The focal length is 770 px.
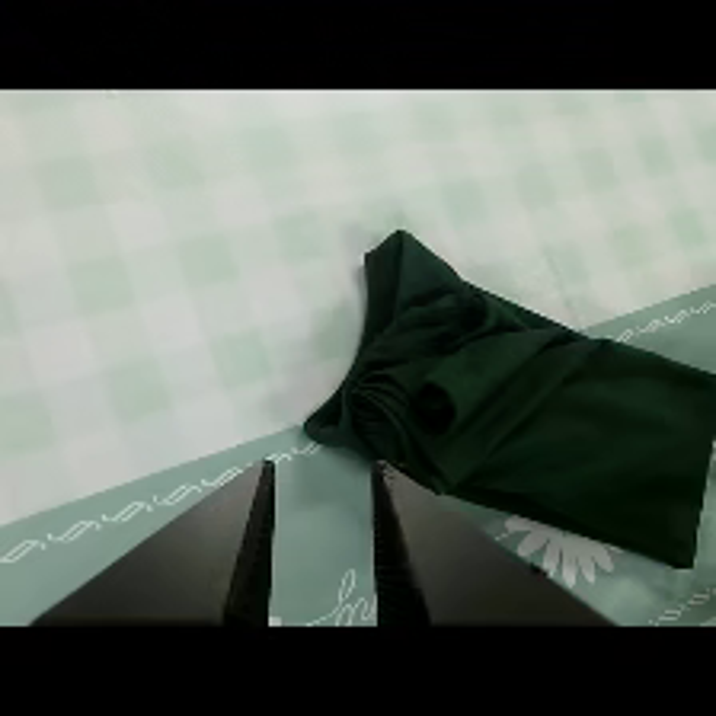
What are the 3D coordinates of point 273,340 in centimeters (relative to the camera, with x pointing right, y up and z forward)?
(-4.4, 2.2, 55.9)

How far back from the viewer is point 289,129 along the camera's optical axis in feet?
1.994

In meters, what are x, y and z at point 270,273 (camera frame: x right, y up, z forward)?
(-0.047, 0.072, 0.572)

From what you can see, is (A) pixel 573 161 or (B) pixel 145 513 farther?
(A) pixel 573 161

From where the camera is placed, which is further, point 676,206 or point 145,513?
point 676,206

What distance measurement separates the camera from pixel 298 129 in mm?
611

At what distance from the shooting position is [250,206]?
580 mm

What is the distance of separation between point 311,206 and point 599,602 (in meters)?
0.369

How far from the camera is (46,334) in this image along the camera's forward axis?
0.509 metres

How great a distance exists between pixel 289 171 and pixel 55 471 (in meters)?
0.284

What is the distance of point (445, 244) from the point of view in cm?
62.8

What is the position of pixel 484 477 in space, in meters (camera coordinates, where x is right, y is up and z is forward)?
(0.108, -0.077, 0.552)

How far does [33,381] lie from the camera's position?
19.65 inches

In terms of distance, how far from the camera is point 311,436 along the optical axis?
1.798ft

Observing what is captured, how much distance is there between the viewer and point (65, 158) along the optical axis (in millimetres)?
542

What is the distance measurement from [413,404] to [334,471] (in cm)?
7.6

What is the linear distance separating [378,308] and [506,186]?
0.180 meters

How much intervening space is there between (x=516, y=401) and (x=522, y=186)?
8.45 inches

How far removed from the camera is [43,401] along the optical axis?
1.635 ft

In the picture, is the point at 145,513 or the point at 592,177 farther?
the point at 592,177

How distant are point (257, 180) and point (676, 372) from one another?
36.6cm
